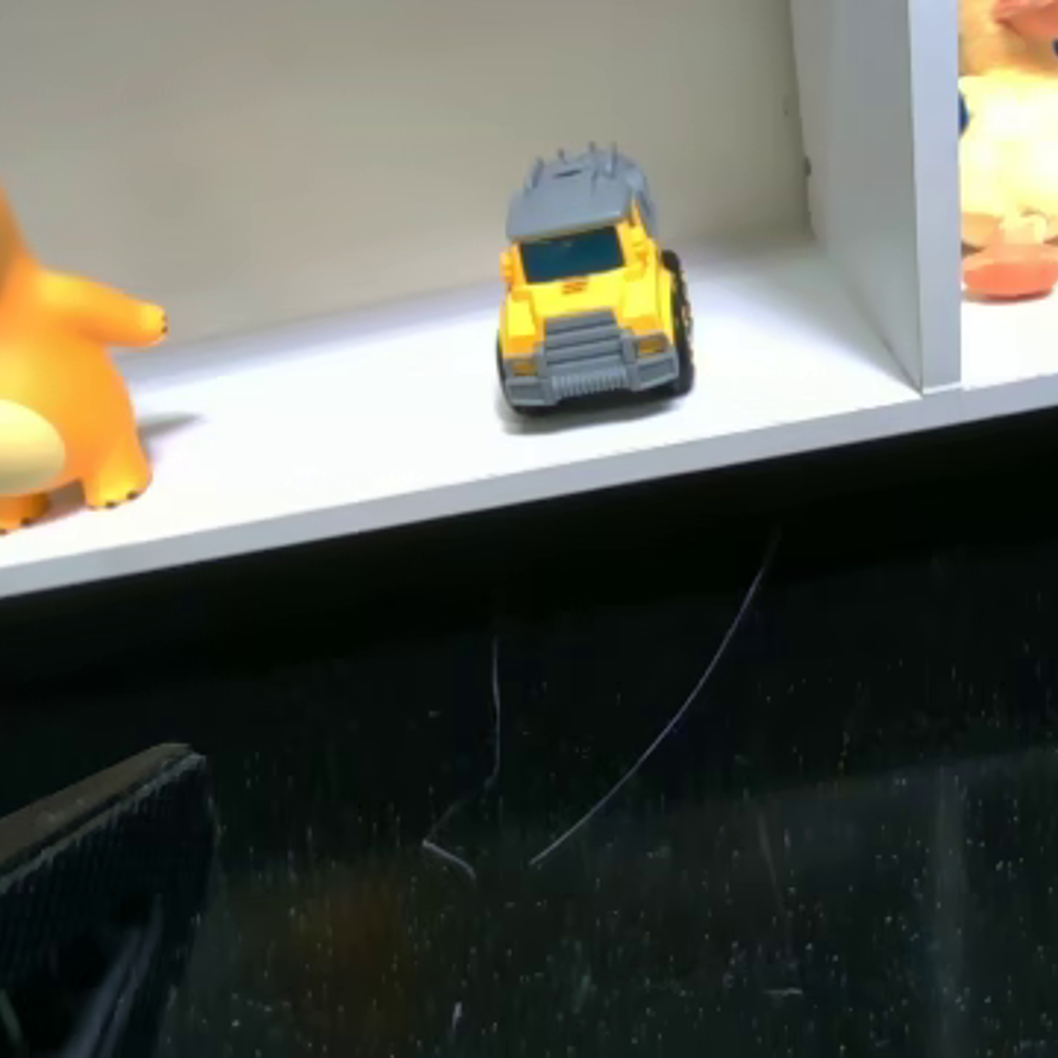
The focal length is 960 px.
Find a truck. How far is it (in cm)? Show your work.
Location: (592, 280)
Edges: (572, 153), (601, 404)
Span in the image = sqrt((601 - 572)^2 + (404 - 153)^2) = 253 px
True span ≈ 8.7 cm
Depth = focal length * true span / span in the image = 960 * 8.7 / 253 = 33.0 cm
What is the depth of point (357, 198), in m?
0.43
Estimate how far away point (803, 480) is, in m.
0.43
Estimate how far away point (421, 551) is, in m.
0.45
